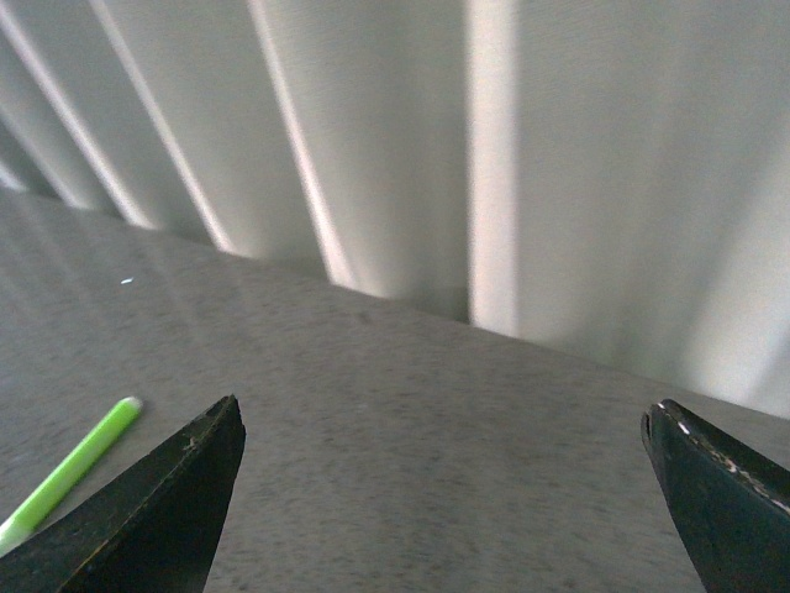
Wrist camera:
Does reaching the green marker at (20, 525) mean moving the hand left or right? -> That's left.
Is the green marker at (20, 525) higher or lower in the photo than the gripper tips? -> The green marker at (20, 525) is lower in the photo.
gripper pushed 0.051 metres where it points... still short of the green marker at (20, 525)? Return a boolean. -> True
